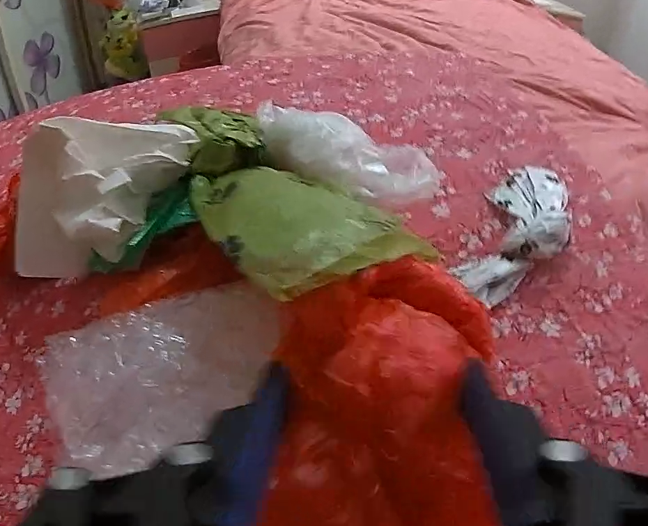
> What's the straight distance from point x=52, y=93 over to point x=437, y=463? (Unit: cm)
I'd say 214.9 cm.
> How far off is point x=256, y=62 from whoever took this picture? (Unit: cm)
Around 40.9 cm.
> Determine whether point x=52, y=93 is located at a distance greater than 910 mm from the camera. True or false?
True
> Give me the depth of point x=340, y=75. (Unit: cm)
Somewhere near 37.4 cm.
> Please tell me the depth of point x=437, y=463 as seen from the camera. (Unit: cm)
I'd estimate 9.7 cm.
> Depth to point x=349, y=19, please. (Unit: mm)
Close to 1371 mm.
